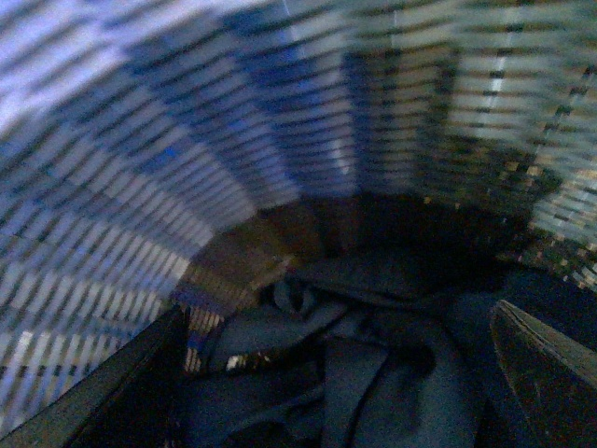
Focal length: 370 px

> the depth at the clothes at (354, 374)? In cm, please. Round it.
Its depth is about 24 centimeters.
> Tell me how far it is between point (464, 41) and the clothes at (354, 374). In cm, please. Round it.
Somewhere around 20 centimeters.
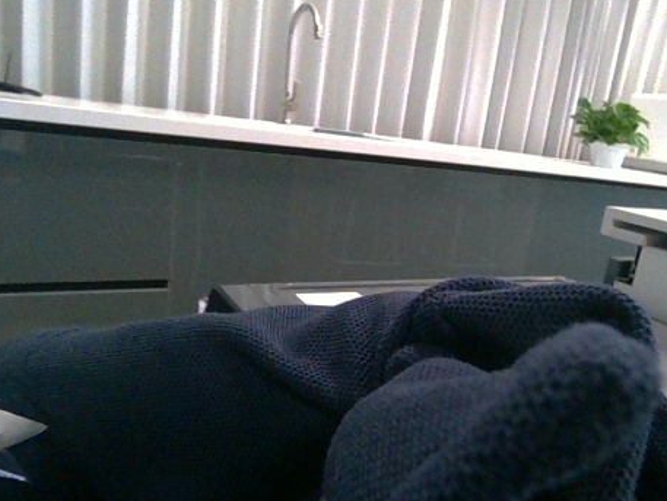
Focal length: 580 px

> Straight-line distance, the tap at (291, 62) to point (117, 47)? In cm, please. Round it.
Estimated: 53 centimeters.
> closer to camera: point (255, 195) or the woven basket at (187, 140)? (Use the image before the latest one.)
The woven basket at (187, 140) is the nearer one.
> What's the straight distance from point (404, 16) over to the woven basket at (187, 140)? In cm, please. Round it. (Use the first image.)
Somewhere around 11 centimeters.
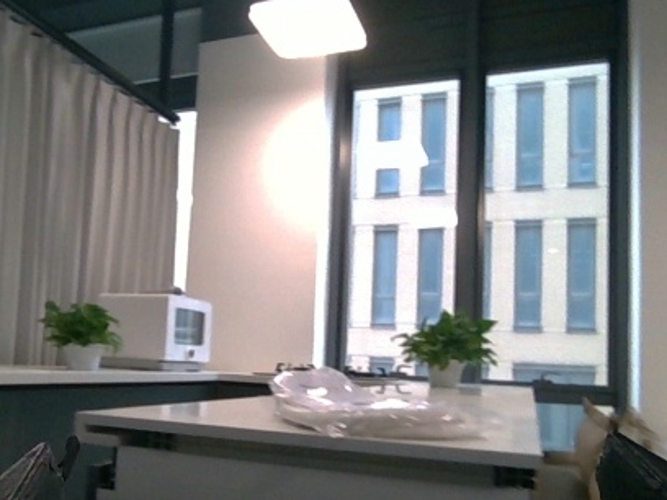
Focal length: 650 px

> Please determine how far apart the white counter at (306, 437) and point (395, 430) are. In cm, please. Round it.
10 centimeters
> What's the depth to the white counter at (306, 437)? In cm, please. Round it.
About 72 centimeters.
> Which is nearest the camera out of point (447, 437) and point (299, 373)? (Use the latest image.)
It's point (447, 437).
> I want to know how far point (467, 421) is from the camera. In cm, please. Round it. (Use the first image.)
It's about 20 centimeters away.
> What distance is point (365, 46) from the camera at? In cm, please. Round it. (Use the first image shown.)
Estimated at 14 centimeters.
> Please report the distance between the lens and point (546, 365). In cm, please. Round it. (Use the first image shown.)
Maybe 8 centimeters.
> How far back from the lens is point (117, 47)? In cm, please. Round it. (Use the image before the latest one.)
Its depth is about 176 centimeters.
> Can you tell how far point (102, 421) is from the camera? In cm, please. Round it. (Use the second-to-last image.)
10 centimeters, roughly.
